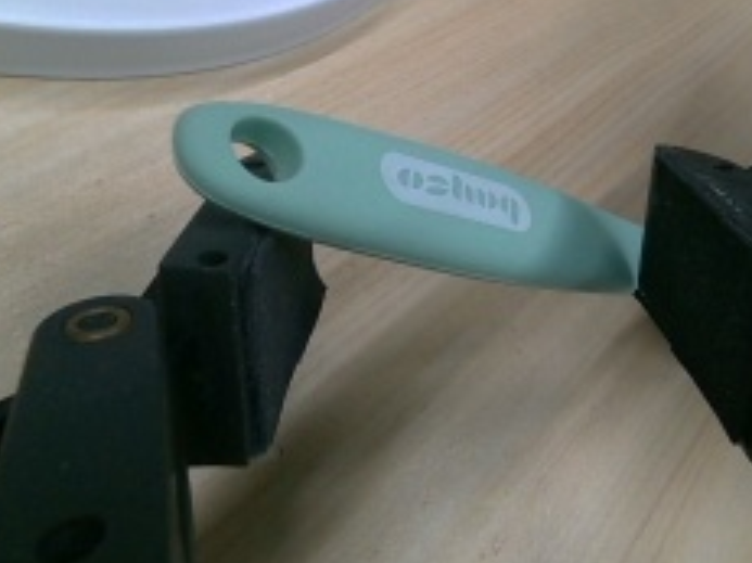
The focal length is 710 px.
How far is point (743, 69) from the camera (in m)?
0.234
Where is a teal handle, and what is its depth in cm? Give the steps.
Location: (376, 193)
Edge pixels: (391, 260), (420, 143)
Apparent span = sqrt((420 - 391)**2 + (260 - 143)**2) = 121 px
Actual span ~ 1.5 cm
Distance = focal length * actual span / apparent span = 710 * 1.5 / 121 = 8.8 cm
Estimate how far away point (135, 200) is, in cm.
11.8
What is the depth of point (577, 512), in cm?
12.5
